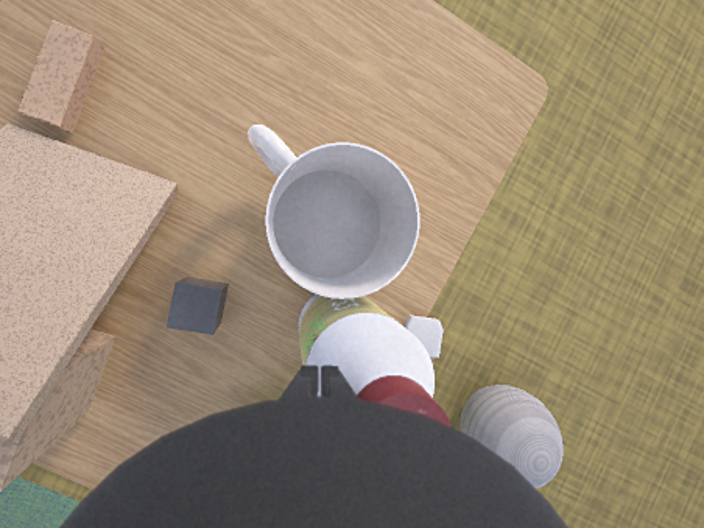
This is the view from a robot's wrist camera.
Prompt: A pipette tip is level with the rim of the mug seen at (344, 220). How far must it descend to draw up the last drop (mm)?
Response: Roughly 65 mm

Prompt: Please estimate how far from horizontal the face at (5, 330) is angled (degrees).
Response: Roughly 35°

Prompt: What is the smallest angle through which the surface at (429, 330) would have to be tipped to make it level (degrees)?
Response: Roughly 3°

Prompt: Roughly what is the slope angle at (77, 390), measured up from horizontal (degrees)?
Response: Roughly 90°

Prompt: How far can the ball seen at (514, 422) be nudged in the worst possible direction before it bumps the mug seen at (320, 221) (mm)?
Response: Roughly 107 mm

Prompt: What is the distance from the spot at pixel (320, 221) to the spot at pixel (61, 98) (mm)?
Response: Roughly 163 mm

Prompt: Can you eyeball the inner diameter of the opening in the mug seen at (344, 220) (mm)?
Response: Roughly 70 mm

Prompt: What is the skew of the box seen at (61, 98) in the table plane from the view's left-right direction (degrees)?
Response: Roughly 71°

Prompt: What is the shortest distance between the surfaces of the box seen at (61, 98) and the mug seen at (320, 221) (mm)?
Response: Roughly 106 mm

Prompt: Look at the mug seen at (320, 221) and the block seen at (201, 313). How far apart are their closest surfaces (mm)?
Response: Roughly 37 mm

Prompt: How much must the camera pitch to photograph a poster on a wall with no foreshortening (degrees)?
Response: Roughly 78°

